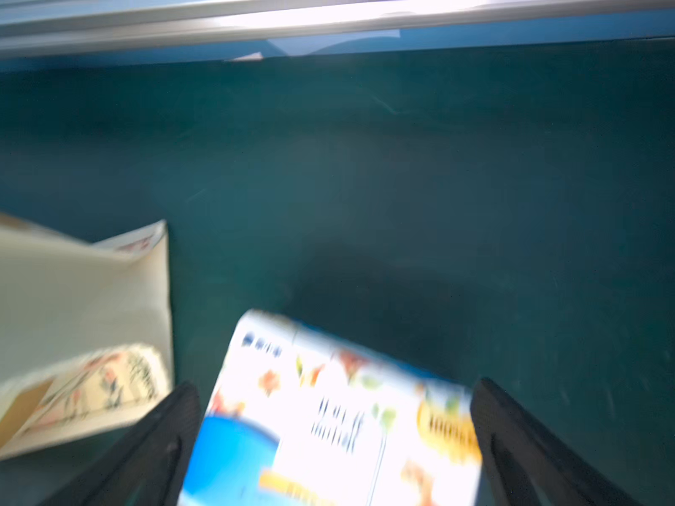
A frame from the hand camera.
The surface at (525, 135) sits 22.6 centimeters from the camera.
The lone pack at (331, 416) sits 14.2 centimeters from the camera.
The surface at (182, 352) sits 22.4 centimeters from the camera.
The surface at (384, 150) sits 23.8 centimeters from the camera.
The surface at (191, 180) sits 25.5 centimeters from the camera.
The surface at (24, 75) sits 31.5 centimeters from the camera.
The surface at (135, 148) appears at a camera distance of 27.1 centimeters.
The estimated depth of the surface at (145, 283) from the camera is 22.5 centimeters.
